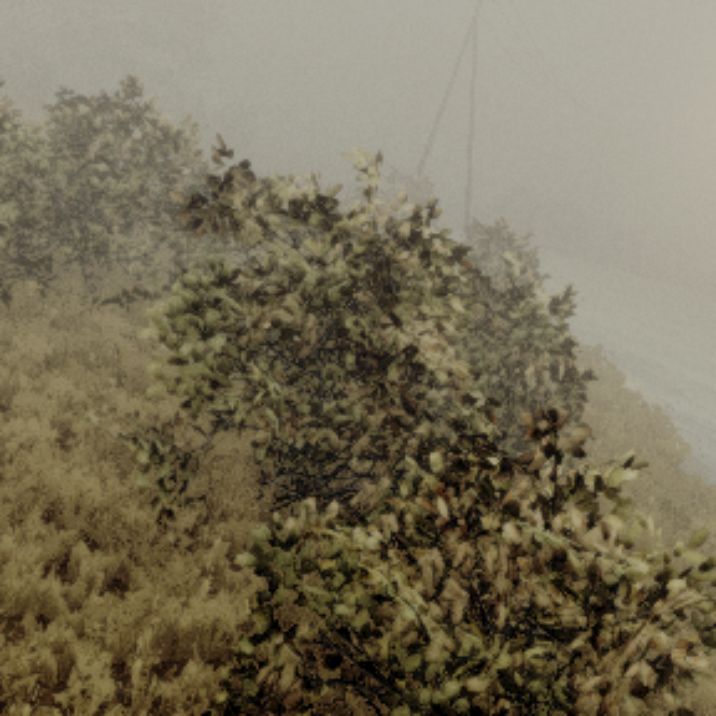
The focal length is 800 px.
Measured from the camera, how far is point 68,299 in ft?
38.7

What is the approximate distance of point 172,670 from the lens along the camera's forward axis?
6.29 metres

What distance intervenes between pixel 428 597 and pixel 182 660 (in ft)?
9.37

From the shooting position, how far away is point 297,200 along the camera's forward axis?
6903 millimetres

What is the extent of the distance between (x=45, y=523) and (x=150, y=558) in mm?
1102

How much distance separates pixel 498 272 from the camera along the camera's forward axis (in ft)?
62.7

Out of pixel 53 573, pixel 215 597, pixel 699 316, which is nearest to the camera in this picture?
pixel 53 573

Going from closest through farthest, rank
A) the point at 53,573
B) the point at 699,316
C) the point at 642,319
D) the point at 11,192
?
the point at 53,573, the point at 11,192, the point at 642,319, the point at 699,316

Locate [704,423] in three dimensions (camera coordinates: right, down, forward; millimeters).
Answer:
(8282, 1388, 19514)

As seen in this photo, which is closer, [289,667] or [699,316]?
[289,667]

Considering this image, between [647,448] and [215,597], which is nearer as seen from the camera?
[215,597]

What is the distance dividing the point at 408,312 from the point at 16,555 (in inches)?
151

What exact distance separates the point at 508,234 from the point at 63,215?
11283mm

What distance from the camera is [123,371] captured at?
457 inches

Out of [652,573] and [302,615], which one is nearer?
[652,573]

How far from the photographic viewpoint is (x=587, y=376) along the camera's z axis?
10194 millimetres

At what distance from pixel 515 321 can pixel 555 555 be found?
6.86 metres

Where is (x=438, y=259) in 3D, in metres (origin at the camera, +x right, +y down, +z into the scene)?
(0.74, -0.95, 7.22)
